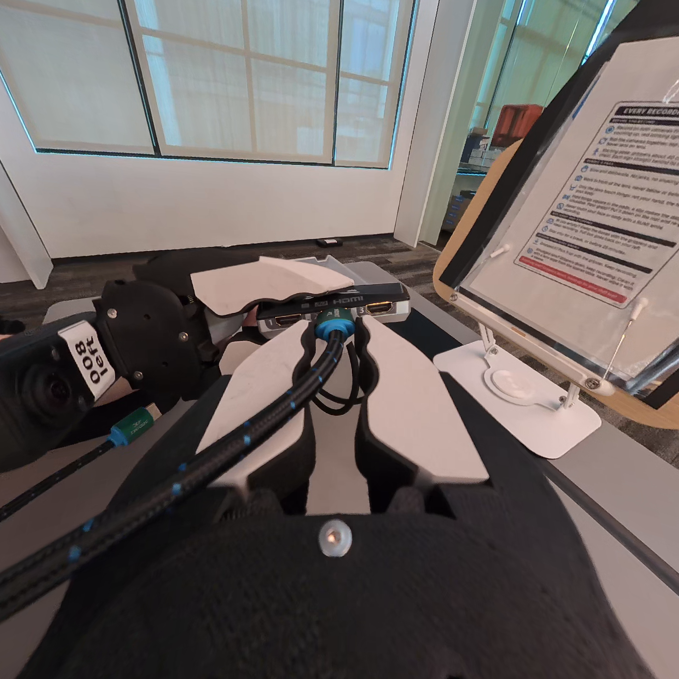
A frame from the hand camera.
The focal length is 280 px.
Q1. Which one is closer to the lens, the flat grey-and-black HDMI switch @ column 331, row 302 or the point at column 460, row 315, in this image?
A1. The flat grey-and-black HDMI switch @ column 331, row 302, I think.

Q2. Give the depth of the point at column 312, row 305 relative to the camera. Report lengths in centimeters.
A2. Roughly 16.4 cm from the viewpoint.

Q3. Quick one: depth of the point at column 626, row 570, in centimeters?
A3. I'd estimate 28.3 cm.

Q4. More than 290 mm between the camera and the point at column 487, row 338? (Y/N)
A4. Y

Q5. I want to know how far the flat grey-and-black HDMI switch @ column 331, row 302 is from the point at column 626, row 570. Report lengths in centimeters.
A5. Estimated: 40.1 cm.

